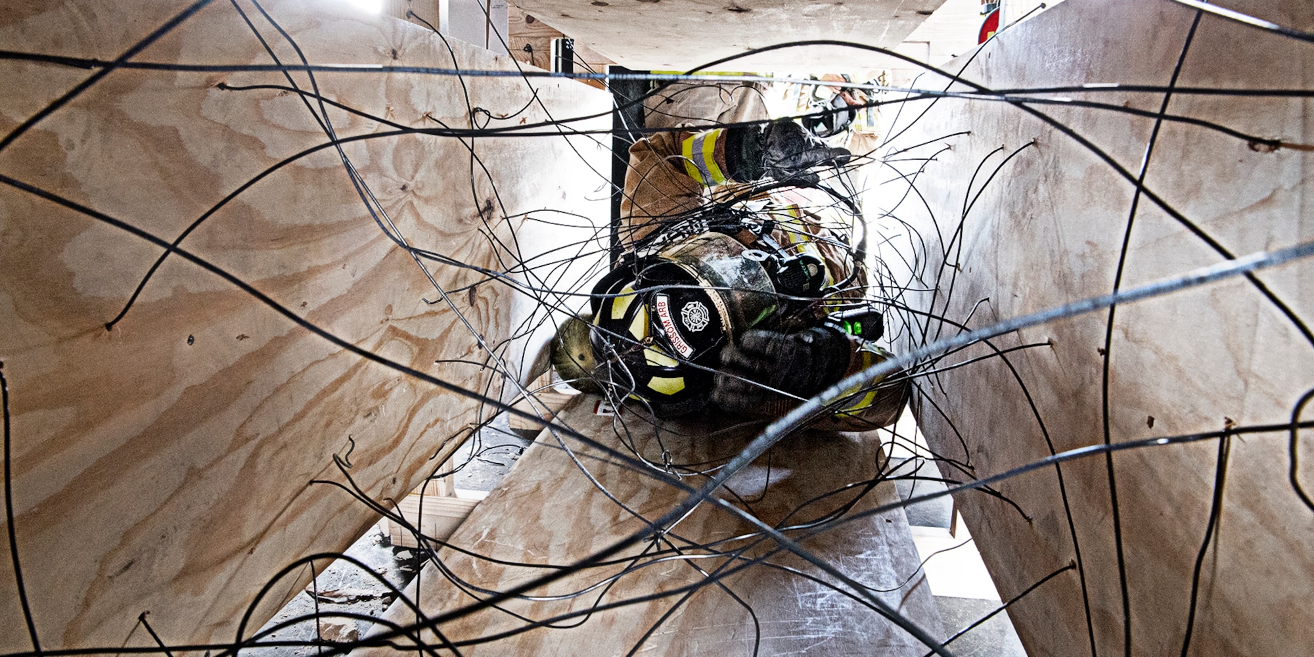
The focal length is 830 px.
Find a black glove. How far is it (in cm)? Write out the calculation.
Location: (778, 369)
Opposite edges: (712, 390), (849, 347)
Size in pixels = √((849 - 712)² + (390 - 347)²) = 144 px
Actual size ≈ 23.9 cm
Distance = focal length × actual size / size in pixels = 830 × 23.9 / 144 = 137.8 cm
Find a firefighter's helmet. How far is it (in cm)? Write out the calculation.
Location: (670, 322)
Opposite edges: (581, 387), (754, 259)
Size in pixels = √((754 - 581)² + (387 - 259)²) = 215 px
Actual size ≈ 36.8 cm
Distance = focal length × actual size / size in pixels = 830 × 36.8 / 215 = 142.1 cm
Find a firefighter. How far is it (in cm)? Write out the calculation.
Location: (733, 284)
Opposite edges: (617, 402), (849, 155)
Size in pixels = √((849 - 617)² + (402 - 155)²) = 339 px
Actual size ≈ 61.2 cm
Distance = focal length × actual size / size in pixels = 830 × 61.2 / 339 = 149.8 cm
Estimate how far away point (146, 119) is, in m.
0.699
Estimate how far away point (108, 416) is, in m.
0.686
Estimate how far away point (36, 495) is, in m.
0.643
